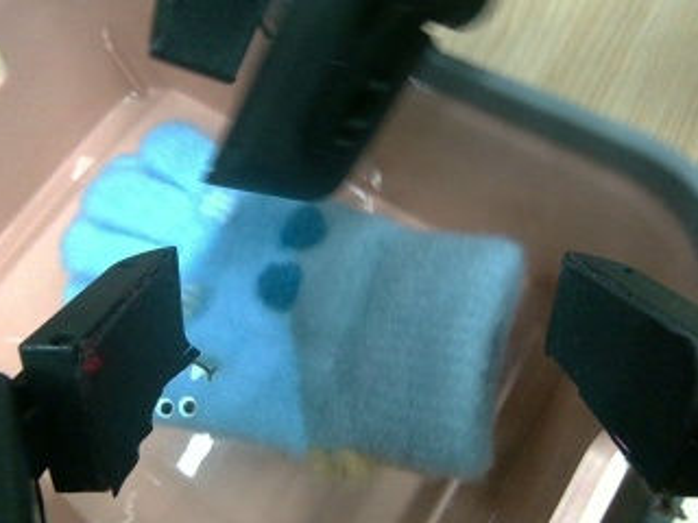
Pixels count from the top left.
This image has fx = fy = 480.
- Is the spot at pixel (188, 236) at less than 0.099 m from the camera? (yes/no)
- No
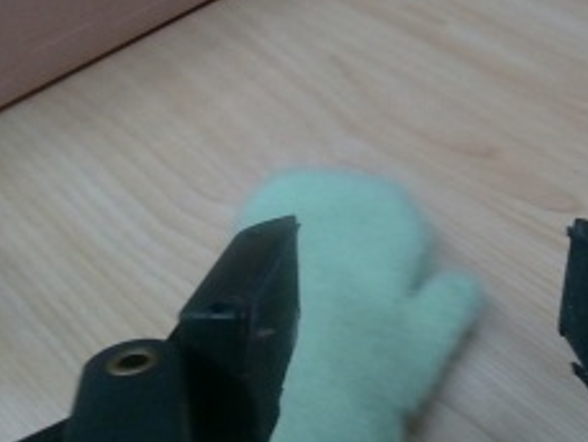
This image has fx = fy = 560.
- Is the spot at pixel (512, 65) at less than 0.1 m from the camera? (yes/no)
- No
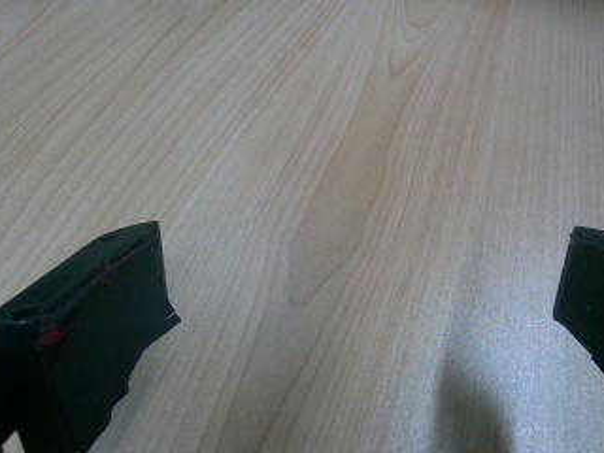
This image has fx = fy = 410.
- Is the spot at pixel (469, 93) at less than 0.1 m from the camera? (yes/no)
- No
